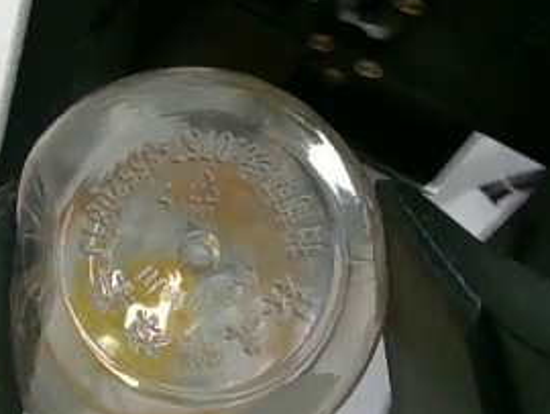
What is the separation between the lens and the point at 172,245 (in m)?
0.131

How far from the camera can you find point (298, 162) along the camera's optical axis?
134mm

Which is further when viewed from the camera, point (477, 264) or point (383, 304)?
point (383, 304)

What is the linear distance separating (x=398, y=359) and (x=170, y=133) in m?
0.051

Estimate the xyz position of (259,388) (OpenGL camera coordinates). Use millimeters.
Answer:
(-2, -27, -126)

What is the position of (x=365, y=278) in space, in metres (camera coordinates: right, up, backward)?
(0.015, -0.011, -0.134)

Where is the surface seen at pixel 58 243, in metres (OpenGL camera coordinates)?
(-0.034, -0.006, -0.126)

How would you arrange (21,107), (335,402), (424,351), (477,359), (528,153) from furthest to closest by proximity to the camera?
(528,153), (21,107), (335,402), (424,351), (477,359)

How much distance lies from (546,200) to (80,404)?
99mm

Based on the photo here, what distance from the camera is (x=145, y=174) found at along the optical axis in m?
0.132

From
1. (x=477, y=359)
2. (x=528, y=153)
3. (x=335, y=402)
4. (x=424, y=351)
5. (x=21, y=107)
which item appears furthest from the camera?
(x=528, y=153)

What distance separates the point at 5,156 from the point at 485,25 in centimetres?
10.0

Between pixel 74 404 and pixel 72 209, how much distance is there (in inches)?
1.18

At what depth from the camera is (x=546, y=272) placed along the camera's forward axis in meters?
0.161

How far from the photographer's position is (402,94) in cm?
18.2

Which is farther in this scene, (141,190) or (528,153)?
(528,153)

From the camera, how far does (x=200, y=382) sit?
0.125 meters

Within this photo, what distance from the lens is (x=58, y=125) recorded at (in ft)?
0.432

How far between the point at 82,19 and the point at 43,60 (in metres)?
0.011

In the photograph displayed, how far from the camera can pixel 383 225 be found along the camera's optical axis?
0.135 meters

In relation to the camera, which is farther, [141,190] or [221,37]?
[221,37]

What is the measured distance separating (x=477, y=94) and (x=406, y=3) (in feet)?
0.083

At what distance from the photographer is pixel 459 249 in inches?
4.22
